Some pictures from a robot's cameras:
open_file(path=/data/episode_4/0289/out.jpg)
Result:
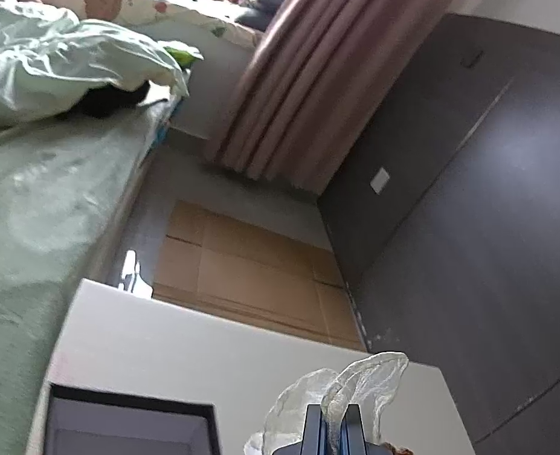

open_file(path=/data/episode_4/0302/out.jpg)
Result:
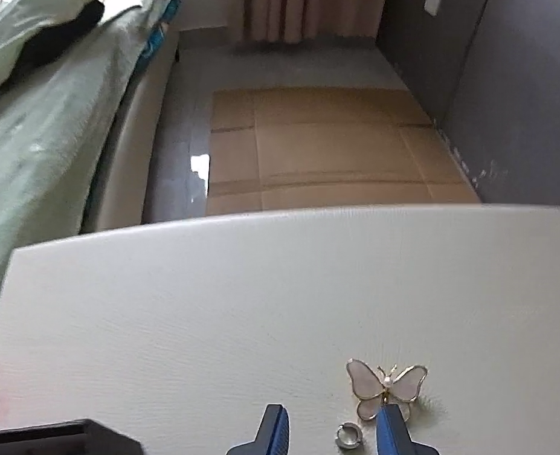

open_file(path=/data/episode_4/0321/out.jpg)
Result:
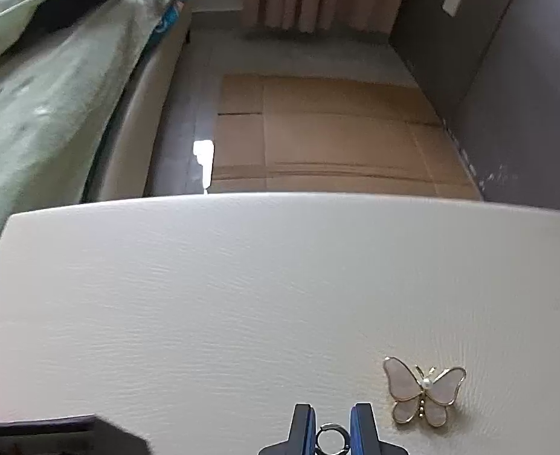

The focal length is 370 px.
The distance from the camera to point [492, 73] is 81 centimeters.
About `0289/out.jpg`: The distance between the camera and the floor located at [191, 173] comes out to 156 centimeters.
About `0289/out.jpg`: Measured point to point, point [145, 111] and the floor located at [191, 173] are 83 centimeters apart.
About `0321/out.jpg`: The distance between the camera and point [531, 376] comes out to 15 centimeters.
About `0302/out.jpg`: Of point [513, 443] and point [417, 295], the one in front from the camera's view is point [513, 443].
